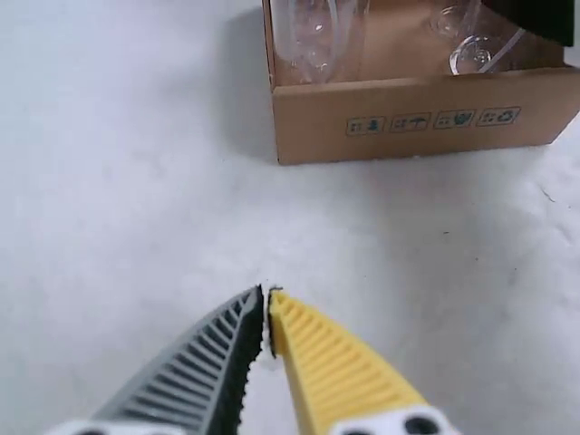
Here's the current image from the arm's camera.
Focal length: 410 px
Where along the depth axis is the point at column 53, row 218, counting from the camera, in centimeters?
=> 21.6 cm
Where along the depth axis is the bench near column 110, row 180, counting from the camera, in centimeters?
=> 22.8 cm
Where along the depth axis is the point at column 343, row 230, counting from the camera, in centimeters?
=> 20.7 cm
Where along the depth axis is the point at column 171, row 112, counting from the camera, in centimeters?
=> 25.3 cm
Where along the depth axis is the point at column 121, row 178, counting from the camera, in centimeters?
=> 22.8 cm
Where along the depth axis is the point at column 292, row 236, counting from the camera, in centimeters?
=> 20.6 cm
